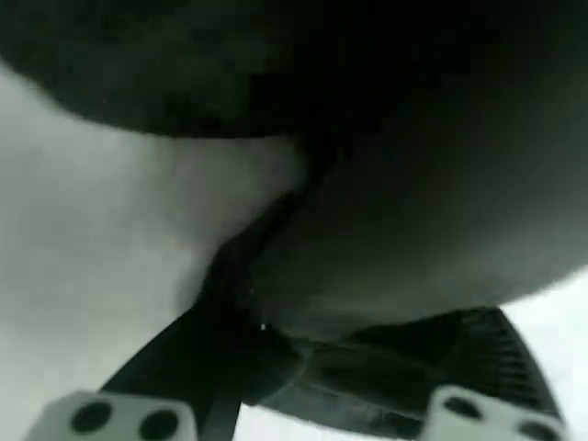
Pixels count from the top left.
What is the true 3D distance from the surface at 147,175 to the surface at 84,268 in millimetres?
Answer: Approx. 34 millimeters.
I need to know: is the surface at 147,175 over 200 millimeters from the camera?
Answer: No.
closer to camera: the surface at 42,255 or the surface at 487,366?
Answer: The surface at 487,366.
Give the depth of the surface at 563,351 relative to the camera. Measure in millimetres.
Answer: Approx. 131 millimeters.
At what distance from the camera does the surface at 81,272 appear in millimetres?
Answer: Approx. 119 millimeters.
the camera and the surface at 13,403 more than 50 millimeters apart?
Answer: Yes.
